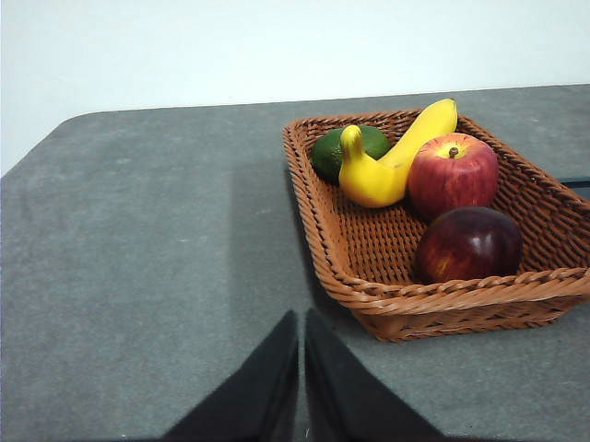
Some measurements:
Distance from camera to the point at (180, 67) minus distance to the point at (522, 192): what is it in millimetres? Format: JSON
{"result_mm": 319}
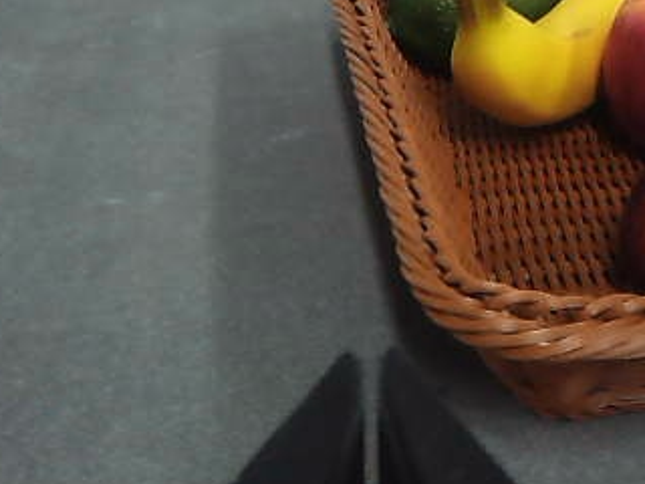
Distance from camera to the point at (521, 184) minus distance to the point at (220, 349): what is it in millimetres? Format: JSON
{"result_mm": 48}
